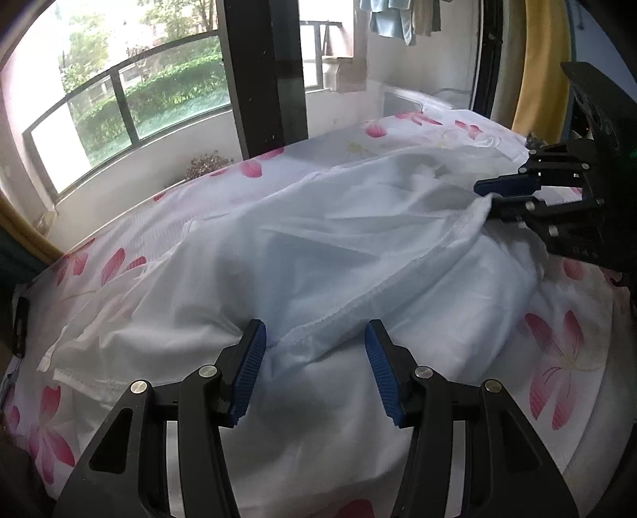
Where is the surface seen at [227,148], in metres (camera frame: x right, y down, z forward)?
(-0.597, -0.755, 1.456)

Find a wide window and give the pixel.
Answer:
[119, 99]

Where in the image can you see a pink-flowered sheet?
[557, 351]

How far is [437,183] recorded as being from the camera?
0.536 feet

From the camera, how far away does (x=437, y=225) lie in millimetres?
140

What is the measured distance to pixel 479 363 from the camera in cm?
9.5

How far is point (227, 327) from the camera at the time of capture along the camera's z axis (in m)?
0.11

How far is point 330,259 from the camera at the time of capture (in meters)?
0.14

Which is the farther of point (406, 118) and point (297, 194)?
point (406, 118)

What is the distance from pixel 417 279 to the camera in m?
0.12

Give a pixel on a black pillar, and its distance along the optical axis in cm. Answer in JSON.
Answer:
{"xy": [262, 75], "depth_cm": 26.9}

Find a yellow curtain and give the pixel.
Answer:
[537, 67]

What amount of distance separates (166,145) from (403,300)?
164.5 cm

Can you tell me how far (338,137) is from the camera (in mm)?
328

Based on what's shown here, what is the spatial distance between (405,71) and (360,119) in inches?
27.01

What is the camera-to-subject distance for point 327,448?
8.8 cm

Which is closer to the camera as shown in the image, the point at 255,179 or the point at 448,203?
the point at 448,203

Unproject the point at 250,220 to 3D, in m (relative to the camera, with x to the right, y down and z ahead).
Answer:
(-0.038, -0.024, 0.139)

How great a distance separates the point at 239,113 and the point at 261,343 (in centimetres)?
32.3

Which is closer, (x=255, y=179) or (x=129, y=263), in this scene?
(x=129, y=263)

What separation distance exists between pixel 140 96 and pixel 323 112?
1376 millimetres
